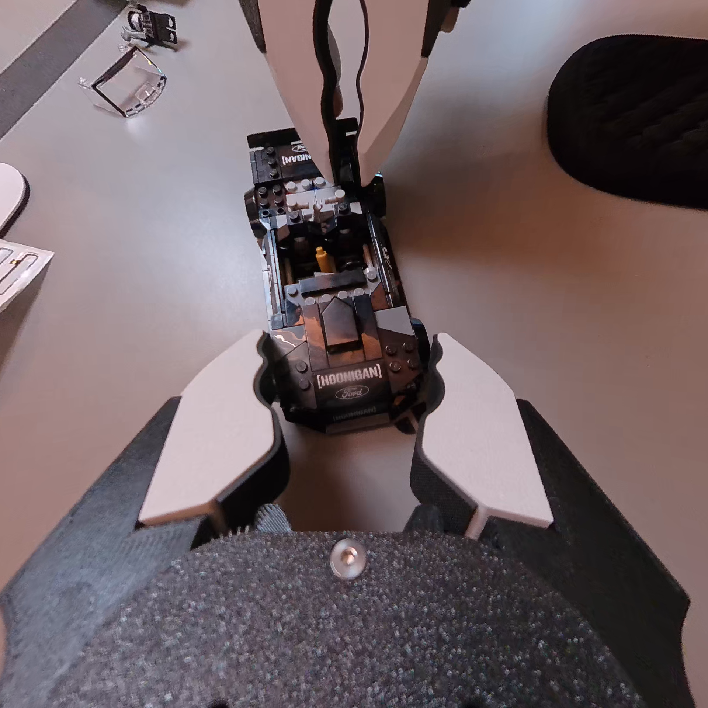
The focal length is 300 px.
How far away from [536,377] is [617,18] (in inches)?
12.41

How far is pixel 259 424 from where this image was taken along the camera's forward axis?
0.079 metres

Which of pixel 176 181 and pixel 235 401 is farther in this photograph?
pixel 176 181

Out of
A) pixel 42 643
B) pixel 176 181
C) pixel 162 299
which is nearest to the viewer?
pixel 42 643

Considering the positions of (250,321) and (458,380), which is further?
(250,321)

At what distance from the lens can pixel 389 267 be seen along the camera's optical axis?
151 millimetres

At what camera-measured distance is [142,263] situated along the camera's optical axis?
0.182 meters

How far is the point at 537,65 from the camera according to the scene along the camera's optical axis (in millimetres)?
225

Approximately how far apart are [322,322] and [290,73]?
0.105 metres

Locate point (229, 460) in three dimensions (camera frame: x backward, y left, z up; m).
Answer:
(-0.069, 0.029, -0.025)

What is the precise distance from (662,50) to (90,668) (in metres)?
0.374

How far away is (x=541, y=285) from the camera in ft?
0.563

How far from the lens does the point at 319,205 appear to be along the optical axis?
15.5cm

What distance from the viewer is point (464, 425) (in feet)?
0.261

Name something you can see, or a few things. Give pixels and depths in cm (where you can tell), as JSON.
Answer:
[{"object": "table", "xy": [153, 237], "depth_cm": 18.8}, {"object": "black toy car", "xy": [333, 291]}, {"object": "yellow lever", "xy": [323, 260], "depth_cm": 15.4}]

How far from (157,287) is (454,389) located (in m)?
0.178

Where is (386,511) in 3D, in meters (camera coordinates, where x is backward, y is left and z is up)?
(-0.139, -0.015, -0.074)

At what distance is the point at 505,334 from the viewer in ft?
0.537
